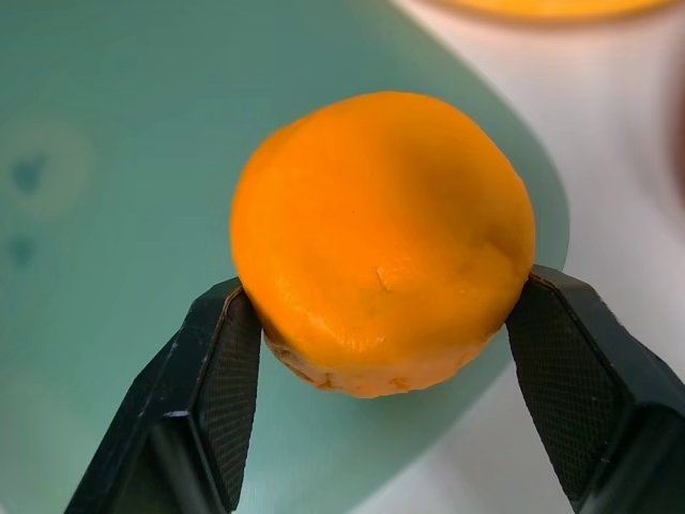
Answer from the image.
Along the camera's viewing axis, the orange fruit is 7.4 centimetres out.
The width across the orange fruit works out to 5.9 centimetres.
